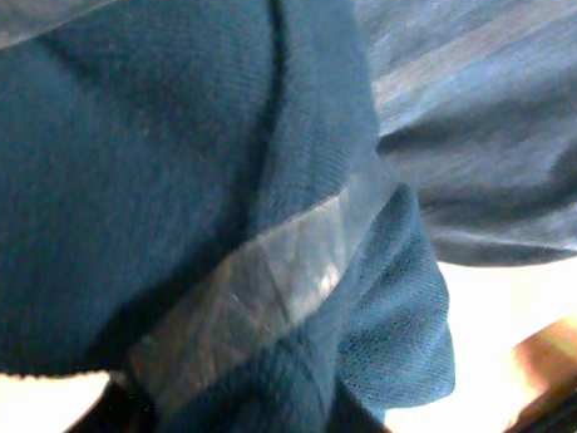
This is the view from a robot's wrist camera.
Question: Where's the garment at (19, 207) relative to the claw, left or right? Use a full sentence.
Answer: Compared with the jaws, the garment at (19, 207) is off to the left.

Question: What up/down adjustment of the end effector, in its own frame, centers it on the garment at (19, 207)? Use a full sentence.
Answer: For the arm to point straight at the garment at (19, 207), its up/down shift in the end effector's frame is 3.5 cm up.

